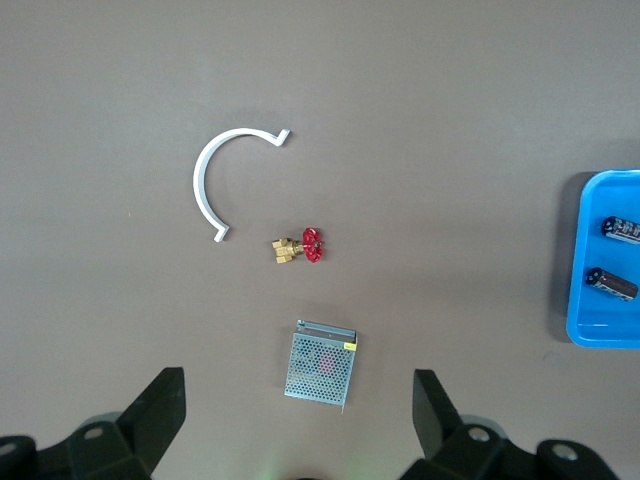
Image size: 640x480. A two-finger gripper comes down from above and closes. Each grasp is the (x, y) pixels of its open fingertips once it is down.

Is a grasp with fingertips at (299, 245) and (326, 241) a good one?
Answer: Yes

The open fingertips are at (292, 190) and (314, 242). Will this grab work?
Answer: No

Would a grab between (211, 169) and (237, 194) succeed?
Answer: No

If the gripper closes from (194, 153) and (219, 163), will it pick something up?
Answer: Yes

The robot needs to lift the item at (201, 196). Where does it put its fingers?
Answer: [[199, 150], [216, 161]]

